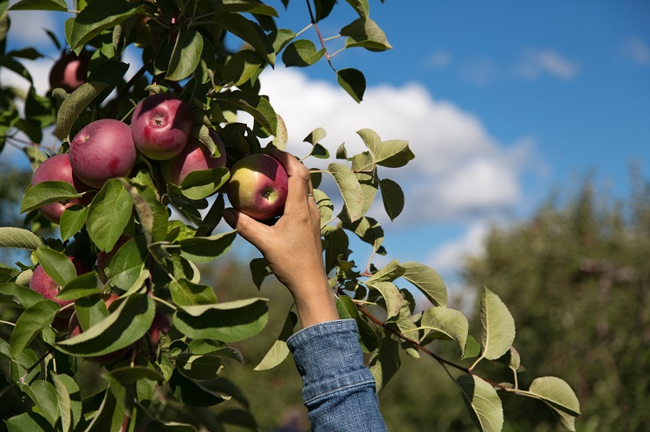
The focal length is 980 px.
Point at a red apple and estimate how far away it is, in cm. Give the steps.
Position in the image: (102, 151)
Opposite edges: (77, 176), (129, 127)
Span in the image = sqrt((129 - 77)^2 + (176 - 127)^2) = 71 px
Real span ≈ 7.1 cm
Distance = focal length * real span / span in the image = 980 * 7.1 / 71 = 98.0 cm
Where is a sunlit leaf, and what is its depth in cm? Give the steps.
Position in the image: (496, 325)
Opposite edges: (489, 289), (497, 357)
Span in the image = sqrt((497 - 489)^2 + (357 - 289)^2) = 68 px
Real span ≈ 8.4 cm
Distance = focal length * real span / span in the image = 980 * 8.4 / 68 = 121.1 cm
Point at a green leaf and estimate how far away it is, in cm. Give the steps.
Position in the image: (113, 329)
Opposite edges: (68, 353), (154, 306)
Span in the image = sqrt((154 - 68)^2 + (353 - 306)^2) = 98 px
Real span ≈ 8.8 cm
Distance = focal length * real span / span in the image = 980 * 8.8 / 98 = 88.0 cm
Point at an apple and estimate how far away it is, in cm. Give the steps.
Position in the image: (61, 175)
Opposite edges: (55, 155), (60, 221)
Span in the image = sqrt((60 - 55)^2 + (221 - 155)^2) = 66 px
Real span ≈ 6.9 cm
Distance = focal length * real span / span in the image = 980 * 6.9 / 66 = 102.5 cm
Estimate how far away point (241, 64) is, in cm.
104.5
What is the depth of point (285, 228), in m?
1.050
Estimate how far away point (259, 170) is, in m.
1.045
